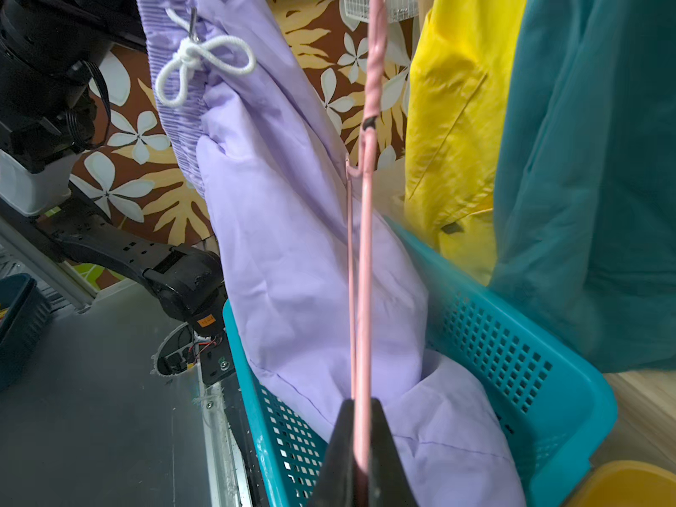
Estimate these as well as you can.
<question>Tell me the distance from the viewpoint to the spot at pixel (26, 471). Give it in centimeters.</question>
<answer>It's about 40.6 centimeters away.</answer>
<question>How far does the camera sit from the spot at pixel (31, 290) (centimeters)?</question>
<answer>About 61.3 centimeters.</answer>
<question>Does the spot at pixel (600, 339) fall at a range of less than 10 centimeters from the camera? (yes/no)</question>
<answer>No</answer>
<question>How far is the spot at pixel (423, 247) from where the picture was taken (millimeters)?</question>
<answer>About 349 millimeters.</answer>
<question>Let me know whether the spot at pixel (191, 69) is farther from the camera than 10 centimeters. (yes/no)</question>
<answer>Yes</answer>
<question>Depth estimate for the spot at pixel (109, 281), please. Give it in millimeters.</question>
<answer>Estimated at 677 millimeters.</answer>
